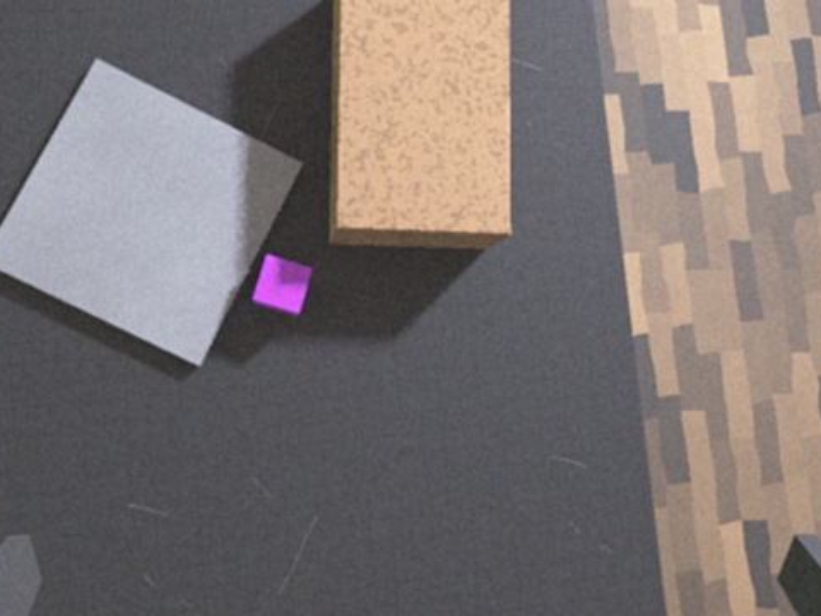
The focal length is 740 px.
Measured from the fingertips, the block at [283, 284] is 235 mm away.
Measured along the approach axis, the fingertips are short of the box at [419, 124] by 249 mm.
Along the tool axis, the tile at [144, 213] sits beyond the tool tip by 246 mm.
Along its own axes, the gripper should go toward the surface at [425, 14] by 25 mm right and 39 mm up.
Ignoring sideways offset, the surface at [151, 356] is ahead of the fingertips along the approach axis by 215 mm.
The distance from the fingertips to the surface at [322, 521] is 247 mm.
